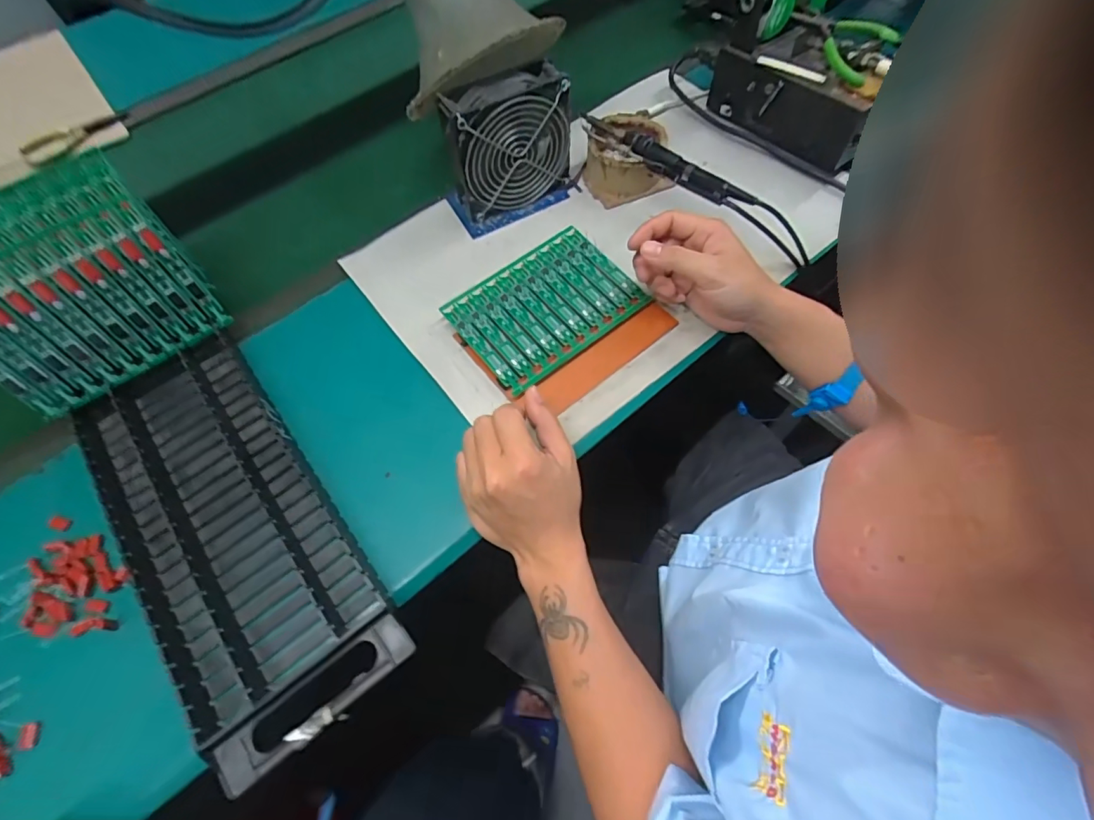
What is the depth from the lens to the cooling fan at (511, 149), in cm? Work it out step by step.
Edge pixels: (497, 76), (531, 205)
True size across the line of sight ≈ 13.6 cm
Size in pixels = √((531 − 497)² + (205 − 76)²) = 133 px
Focal length ≈ 500 px
Depth = focal length × true size / size in pixels = 500 × 13.6 / 133 = 51.1 cm
